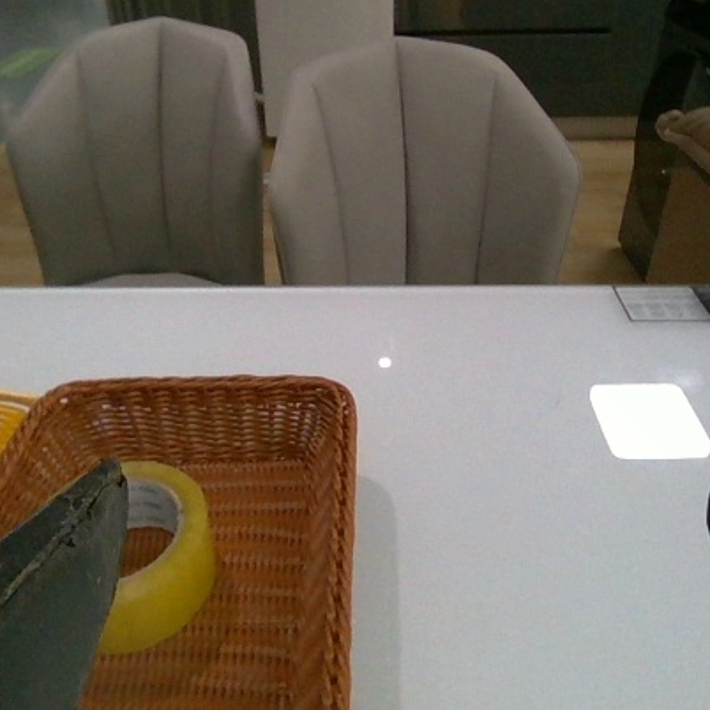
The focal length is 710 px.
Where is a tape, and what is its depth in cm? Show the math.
Position in the image: (166, 592)
Endpoints: (152, 644), (175, 471)
Apparent size = √((175 − 152)² + (644 − 471)²) = 175 px
Physical size ≈ 10.9 cm
Distance = focal length × physical size ÷ apparent size = 710 × 10.9 ÷ 175 = 44.2 cm
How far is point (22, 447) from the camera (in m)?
0.493
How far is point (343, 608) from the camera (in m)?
0.376
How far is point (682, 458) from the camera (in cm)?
59.7
